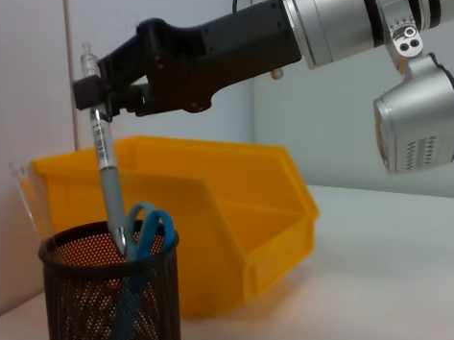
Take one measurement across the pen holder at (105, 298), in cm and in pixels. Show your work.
Physical span ≈ 7.5 cm
Edge pixels: (46, 298), (178, 294)
Span in pixels = √((178 − 46)² + (298 − 294)²) = 132 px
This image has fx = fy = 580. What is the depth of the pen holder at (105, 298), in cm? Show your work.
Distance = focal length × physical span / span in pixels = 580 × 7.5 / 132 = 33.0 cm
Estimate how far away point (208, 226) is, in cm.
44.3
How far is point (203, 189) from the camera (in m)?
0.435
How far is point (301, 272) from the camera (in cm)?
56.8
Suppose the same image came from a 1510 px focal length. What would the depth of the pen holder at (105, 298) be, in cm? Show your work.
Distance = focal length × physical span / span in pixels = 1510 × 7.5 / 132 = 85.8 cm
